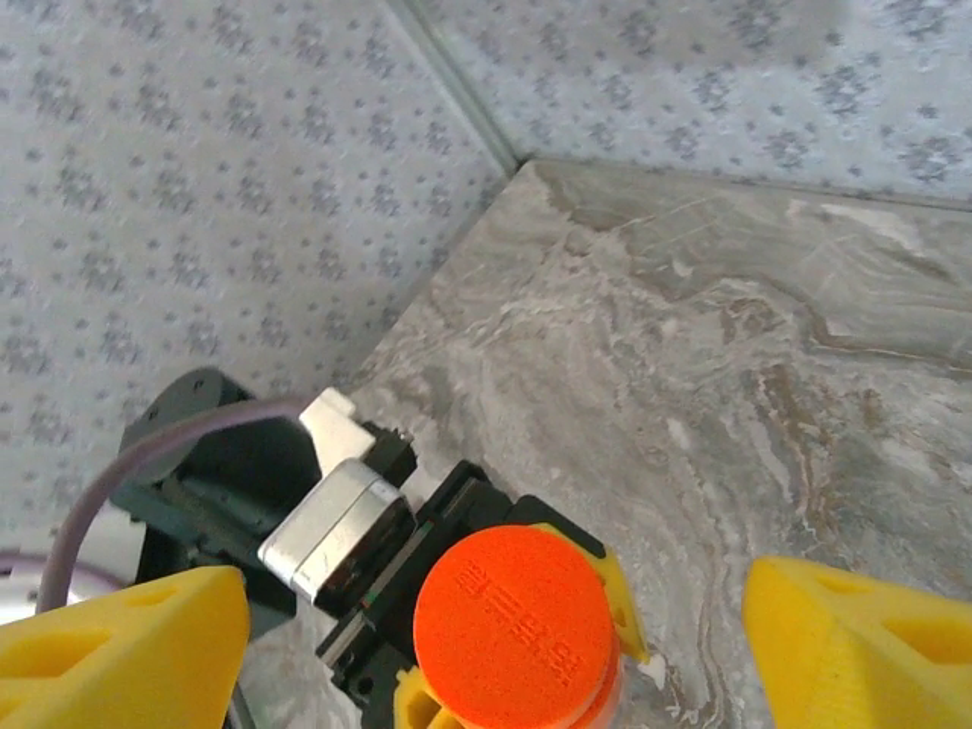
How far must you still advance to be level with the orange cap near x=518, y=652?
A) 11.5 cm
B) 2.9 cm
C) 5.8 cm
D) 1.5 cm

B

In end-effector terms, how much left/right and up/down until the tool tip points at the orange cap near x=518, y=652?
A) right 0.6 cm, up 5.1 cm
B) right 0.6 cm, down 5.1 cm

B

